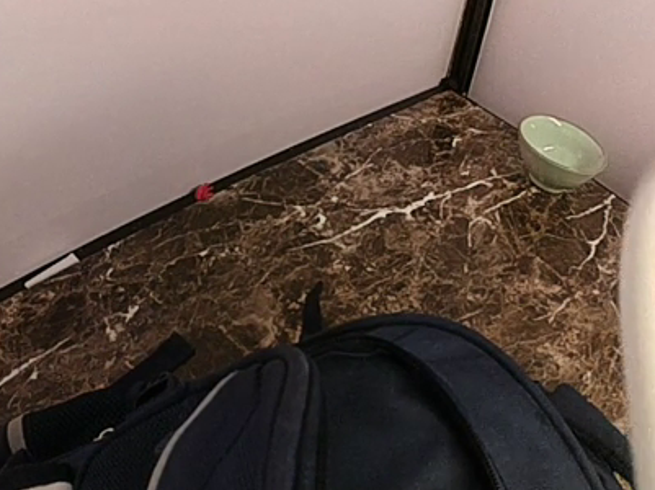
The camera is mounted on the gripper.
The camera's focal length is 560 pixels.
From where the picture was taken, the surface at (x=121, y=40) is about 447 mm away.
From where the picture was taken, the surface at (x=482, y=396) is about 197 mm away.
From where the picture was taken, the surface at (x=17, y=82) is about 396 mm away.
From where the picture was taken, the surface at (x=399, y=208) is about 618 mm away.
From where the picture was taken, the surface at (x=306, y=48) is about 619 mm away.
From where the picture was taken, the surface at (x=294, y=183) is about 628 mm away.
